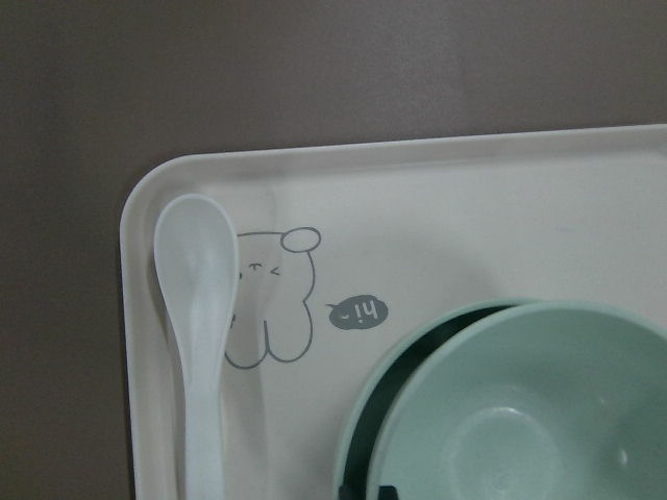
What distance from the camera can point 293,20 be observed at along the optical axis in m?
0.250

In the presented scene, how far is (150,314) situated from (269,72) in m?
0.132

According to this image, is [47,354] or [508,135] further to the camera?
[508,135]

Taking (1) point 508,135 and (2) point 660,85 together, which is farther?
(2) point 660,85

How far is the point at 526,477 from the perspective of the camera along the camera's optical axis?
198 mm

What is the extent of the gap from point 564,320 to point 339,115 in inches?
5.61

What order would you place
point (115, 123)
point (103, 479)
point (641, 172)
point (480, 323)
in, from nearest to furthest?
point (480, 323) → point (103, 479) → point (115, 123) → point (641, 172)

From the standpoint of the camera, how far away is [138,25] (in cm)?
23.9

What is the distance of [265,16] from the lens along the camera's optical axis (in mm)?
249

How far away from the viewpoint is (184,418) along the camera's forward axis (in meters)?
0.213

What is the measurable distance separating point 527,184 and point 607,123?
0.062 m

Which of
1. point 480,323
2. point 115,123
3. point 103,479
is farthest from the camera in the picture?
point 115,123

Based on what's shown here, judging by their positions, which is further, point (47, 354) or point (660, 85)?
point (660, 85)

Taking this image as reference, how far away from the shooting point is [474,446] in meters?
0.197

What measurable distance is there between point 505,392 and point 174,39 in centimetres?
22.5

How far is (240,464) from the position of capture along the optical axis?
21.6 centimetres

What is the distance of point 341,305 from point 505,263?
0.087m

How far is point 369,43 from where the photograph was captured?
10.00 inches

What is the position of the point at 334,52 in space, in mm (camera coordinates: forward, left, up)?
(251, 0, 104)

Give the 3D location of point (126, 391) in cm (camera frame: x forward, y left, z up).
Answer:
(21.6, 9.2, -6.2)

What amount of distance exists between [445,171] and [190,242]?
0.428 feet

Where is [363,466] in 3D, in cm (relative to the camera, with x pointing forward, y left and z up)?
(19.2, -1.2, -8.5)

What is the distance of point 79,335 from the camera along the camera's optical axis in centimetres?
21.7
